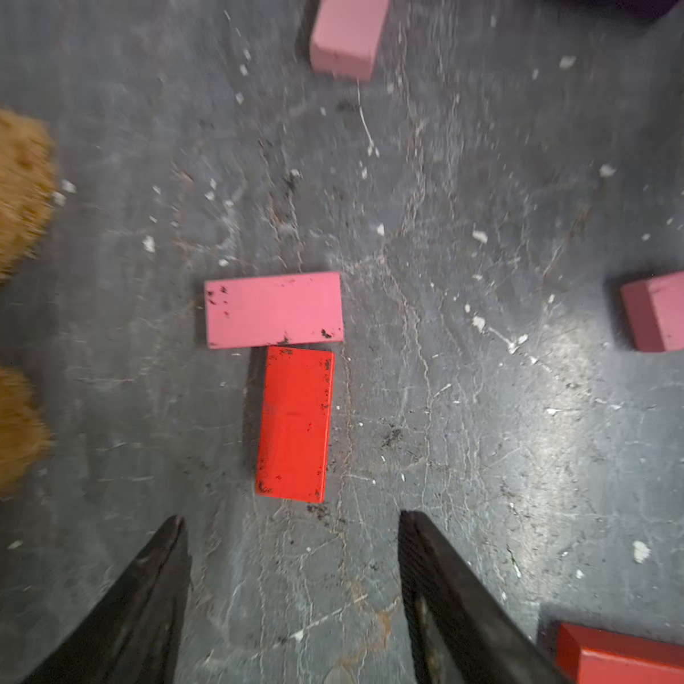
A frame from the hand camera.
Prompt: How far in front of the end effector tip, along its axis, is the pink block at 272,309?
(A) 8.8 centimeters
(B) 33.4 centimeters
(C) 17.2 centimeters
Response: A

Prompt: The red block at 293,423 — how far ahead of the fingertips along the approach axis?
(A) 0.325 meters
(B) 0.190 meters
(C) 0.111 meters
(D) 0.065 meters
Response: D

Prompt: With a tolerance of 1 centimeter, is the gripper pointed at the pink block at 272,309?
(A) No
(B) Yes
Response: A

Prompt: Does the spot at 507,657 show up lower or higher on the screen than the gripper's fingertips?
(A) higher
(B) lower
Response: B

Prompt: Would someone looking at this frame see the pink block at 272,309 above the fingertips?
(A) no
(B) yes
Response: B

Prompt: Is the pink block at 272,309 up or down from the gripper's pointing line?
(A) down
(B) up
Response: B

